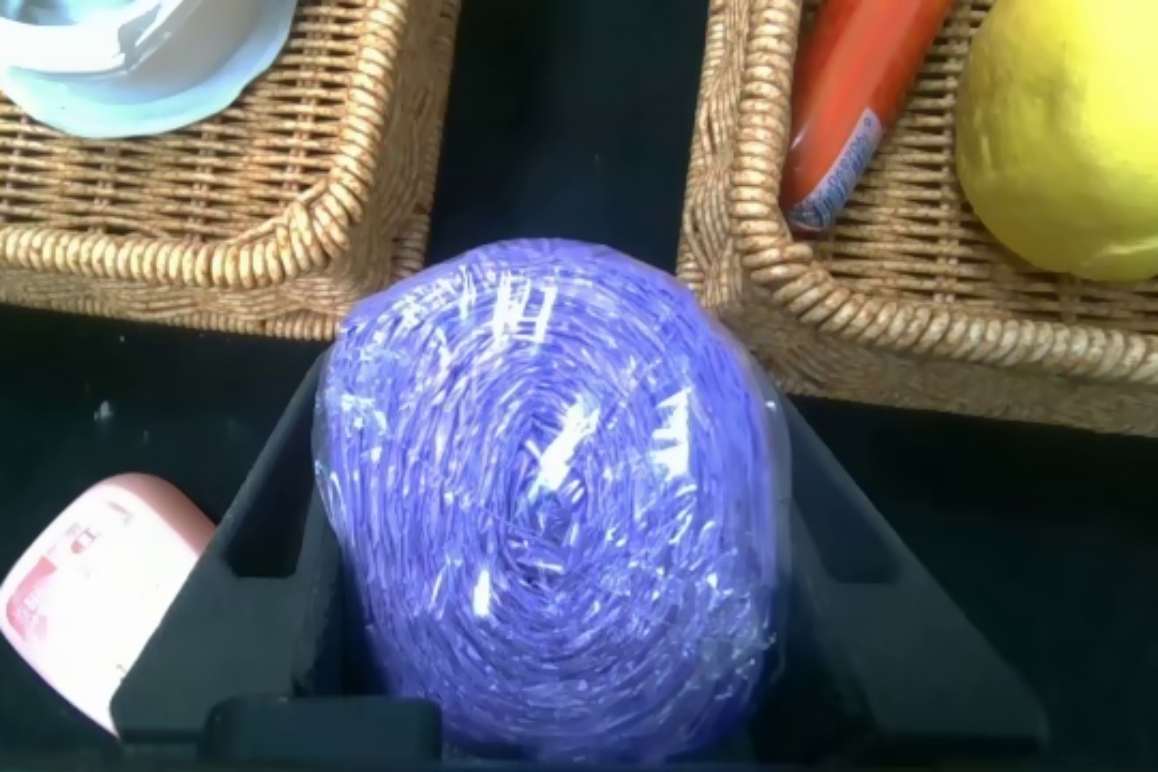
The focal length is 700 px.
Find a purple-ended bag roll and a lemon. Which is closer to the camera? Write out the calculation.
Purple-ended bag roll: at (554, 464), depth ≈ 8.6 cm
Lemon: at (1064, 97), depth ≈ 13.8 cm
Compare the depths: 8.6 < 13.8
Closer to the camera: purple-ended bag roll
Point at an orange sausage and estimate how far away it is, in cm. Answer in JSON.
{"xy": [867, 43], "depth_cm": 16.3}
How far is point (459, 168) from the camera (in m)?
0.20
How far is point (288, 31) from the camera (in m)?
0.20
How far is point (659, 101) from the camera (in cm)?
19.7
